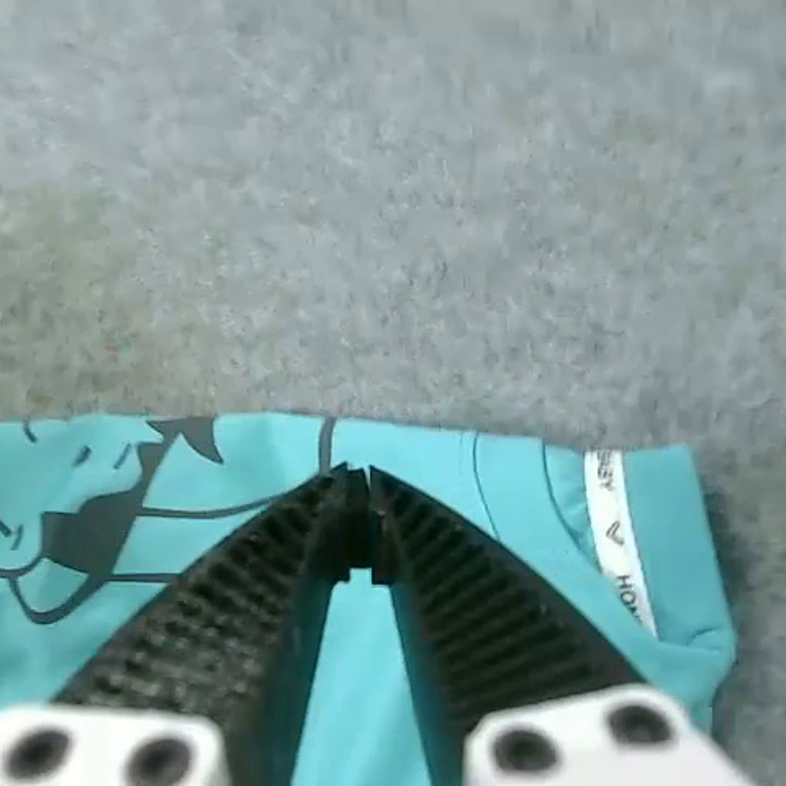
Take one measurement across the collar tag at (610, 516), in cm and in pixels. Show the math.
Physical span ~ 4.3 cm
Endpoints: (598, 451), (629, 607)
Span in the image = sqrt((629 - 598)**2 + (607 - 451)**2) = 159 px
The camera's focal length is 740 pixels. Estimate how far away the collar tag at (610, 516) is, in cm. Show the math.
Distance from the camera = focal length * physical span / span in the image = 740 * 4.3 / 159 = 20.0 cm
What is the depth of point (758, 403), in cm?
21.1
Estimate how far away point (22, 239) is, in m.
0.30
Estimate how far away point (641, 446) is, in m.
0.22
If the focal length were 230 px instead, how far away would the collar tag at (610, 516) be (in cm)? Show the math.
Distance from the camera = focal length * physical span / span in the image = 230 * 4.3 / 159 = 6.2 cm
